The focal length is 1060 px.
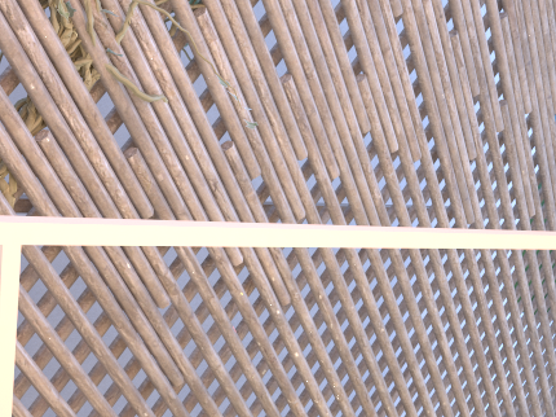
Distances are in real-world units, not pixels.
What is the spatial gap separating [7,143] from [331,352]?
1407 millimetres

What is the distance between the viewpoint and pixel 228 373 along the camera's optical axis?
2.69 m

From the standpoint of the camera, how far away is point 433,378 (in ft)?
11.7

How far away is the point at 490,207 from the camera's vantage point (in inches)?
143

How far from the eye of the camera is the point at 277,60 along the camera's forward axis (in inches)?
108

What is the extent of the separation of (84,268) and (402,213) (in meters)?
1.22

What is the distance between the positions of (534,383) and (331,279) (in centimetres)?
153

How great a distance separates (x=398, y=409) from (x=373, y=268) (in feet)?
2.03

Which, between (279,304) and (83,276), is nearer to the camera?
(83,276)

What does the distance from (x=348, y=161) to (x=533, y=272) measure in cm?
130

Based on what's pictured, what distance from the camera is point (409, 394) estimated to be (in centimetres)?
344

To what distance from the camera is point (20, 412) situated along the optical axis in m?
2.15

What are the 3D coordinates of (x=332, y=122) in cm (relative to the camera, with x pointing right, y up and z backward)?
(13, 19, -286)

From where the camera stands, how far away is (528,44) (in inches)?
141

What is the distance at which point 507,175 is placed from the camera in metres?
3.81

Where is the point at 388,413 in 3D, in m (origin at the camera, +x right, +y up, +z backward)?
(0.36, -0.64, -3.38)

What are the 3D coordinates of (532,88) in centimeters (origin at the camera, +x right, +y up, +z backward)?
(78, 34, -367)

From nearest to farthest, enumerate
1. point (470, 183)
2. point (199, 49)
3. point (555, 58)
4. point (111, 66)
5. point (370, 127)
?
point (111, 66) → point (199, 49) → point (370, 127) → point (470, 183) → point (555, 58)

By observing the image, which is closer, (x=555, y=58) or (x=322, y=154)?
(x=322, y=154)

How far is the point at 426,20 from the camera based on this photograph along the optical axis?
311 cm

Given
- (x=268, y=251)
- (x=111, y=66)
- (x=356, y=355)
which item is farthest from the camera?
(x=356, y=355)

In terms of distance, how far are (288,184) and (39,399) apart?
85cm

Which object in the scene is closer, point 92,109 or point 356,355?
point 92,109
